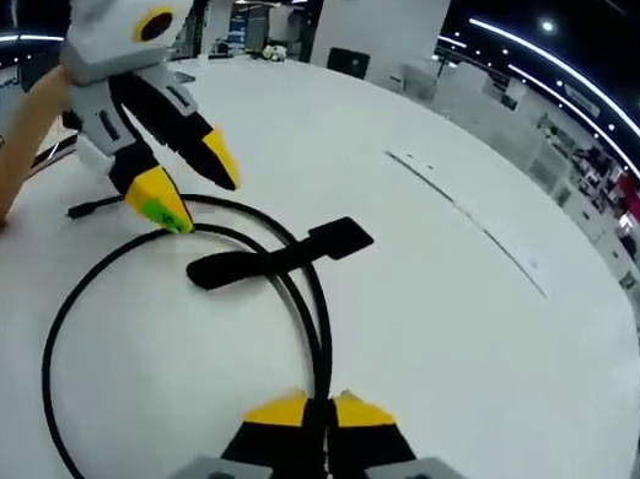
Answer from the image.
Relative to the camera, pixel column 307, row 184 sits at a depth of 9.8 inches.
In the real scene, pixel column 162, row 197 and pixel column 135, row 291 are separated by 2.5 inches, point to point.
In camera coordinates, pixel column 261, row 141 has a depth of 12.0 inches.
From where the picture was taken, pixel column 138, row 285 is about 5.3 inches away.
Pixel column 162, row 197 lies at roughly 4.9 inches from the camera.
Judging by eye, pixel column 135, row 291 is 5.2 inches from the camera.
Pixel column 138, row 285 and pixel column 334, row 272 sit about 5.3 inches from each other.
